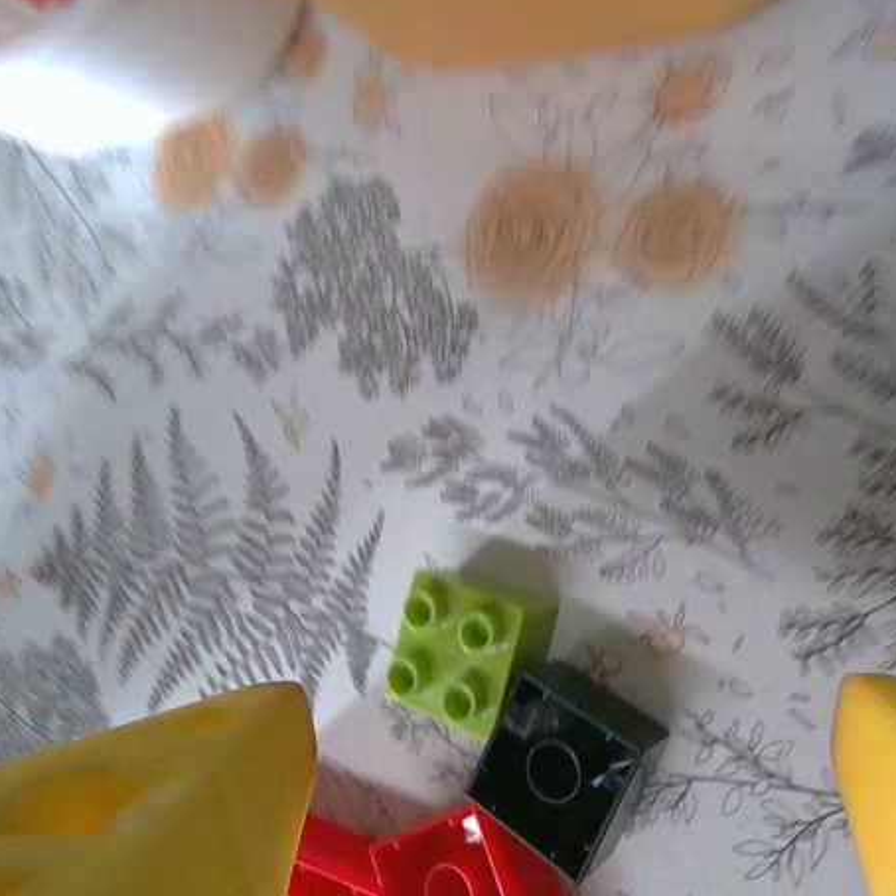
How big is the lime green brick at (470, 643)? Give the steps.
Real span ~ 3.5 cm
Edges: (446, 725), (490, 578)
Apparent span = sqrt((490 - 446)**2 + (725 - 578)**2) = 153 px
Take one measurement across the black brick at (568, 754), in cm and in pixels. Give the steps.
Real span ~ 3.5 cm
Edges: (526, 842), (601, 687)
Apparent span = sqrt((601 - 526)**2 + (842 - 687)**2) = 172 px
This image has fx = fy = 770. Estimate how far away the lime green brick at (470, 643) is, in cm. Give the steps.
Depth = focal length * real span / apparent span = 770 * 3.5 / 153 = 17.6 cm
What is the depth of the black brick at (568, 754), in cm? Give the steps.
Depth = focal length * real span / apparent span = 770 * 3.5 / 172 = 15.7 cm
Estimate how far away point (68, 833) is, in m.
0.062
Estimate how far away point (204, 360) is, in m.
0.257
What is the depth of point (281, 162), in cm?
25.5
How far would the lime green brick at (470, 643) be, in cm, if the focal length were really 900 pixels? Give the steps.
Depth = focal length * real span / apparent span = 900 * 3.5 / 153 = 20.6 cm
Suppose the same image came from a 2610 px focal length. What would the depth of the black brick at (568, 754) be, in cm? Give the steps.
Depth = focal length * real span / apparent span = 2610 * 3.5 / 172 = 53.1 cm
